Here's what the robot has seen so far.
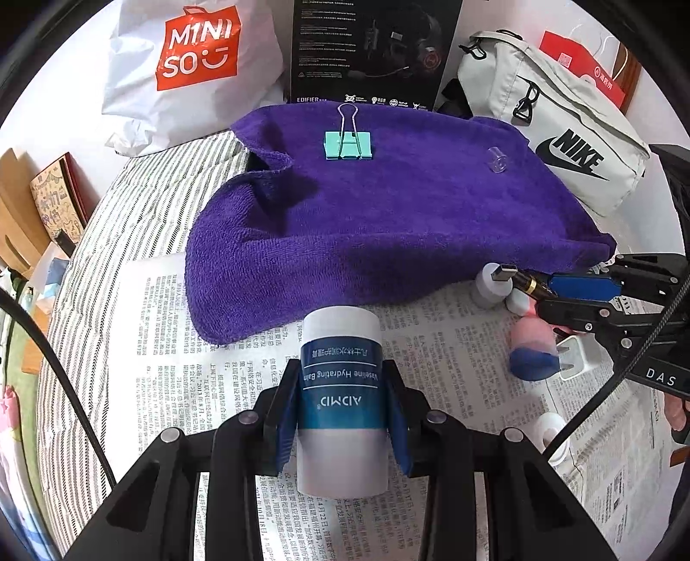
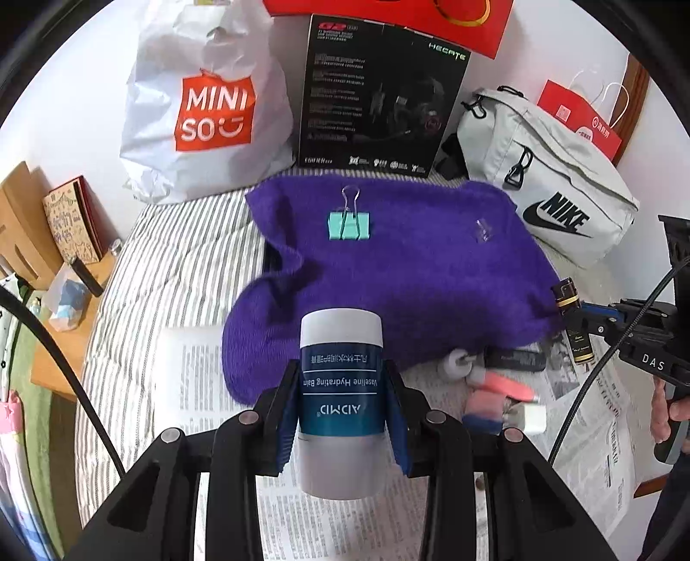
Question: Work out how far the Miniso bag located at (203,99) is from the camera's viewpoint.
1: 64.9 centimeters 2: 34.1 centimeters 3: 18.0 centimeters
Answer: 3

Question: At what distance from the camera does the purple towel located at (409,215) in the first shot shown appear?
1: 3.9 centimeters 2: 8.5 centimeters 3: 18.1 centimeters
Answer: 3

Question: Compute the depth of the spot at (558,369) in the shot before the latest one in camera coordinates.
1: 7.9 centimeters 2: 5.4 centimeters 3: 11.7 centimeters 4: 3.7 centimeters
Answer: 3

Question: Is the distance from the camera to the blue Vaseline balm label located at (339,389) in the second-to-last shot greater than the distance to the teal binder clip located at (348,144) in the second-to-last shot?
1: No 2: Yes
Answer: 1

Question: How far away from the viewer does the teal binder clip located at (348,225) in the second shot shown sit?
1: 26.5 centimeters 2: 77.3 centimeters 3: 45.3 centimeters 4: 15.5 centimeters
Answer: 1

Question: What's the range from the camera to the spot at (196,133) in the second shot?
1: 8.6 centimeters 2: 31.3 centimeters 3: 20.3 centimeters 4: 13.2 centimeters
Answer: 3

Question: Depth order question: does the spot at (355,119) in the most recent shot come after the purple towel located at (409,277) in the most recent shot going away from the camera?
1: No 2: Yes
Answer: 2

